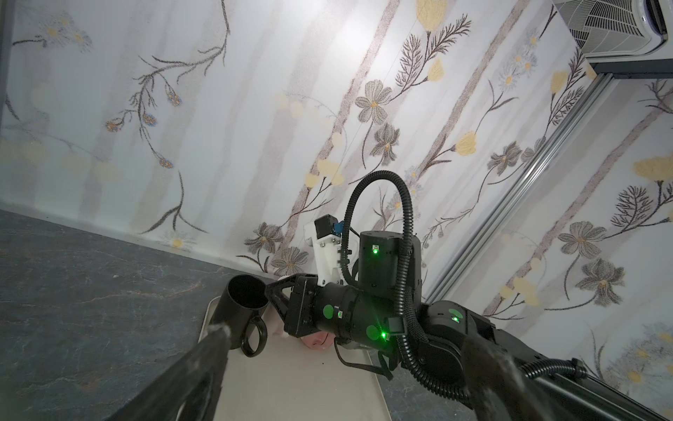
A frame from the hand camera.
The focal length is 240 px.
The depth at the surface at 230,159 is 0.542 m.
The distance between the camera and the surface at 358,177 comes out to 0.659 m.
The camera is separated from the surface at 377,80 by 0.568 m.
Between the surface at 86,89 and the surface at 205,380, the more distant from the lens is the surface at 86,89.
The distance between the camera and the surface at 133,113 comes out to 0.455 m.
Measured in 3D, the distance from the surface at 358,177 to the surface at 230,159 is 0.327 m.
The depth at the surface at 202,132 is 0.503 m.
